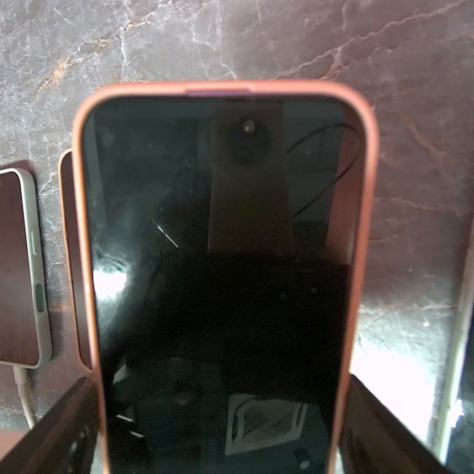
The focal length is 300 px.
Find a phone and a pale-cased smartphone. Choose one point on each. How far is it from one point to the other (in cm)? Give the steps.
Phone: pixel (225, 176), depth ≈ 7.9 cm
Pale-cased smartphone: pixel (273, 98), depth ≈ 7.3 cm
Difference across the image ≈ 2.0 cm
Depth difference = 7.9 − 7.3 = 0.6 cm
Distance = √(difference across the image² + depth difference²) = √(2.0² + 0.6²) = 2.1 cm
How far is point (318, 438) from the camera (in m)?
0.087
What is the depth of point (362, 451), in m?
0.074
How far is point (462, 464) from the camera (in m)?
0.130
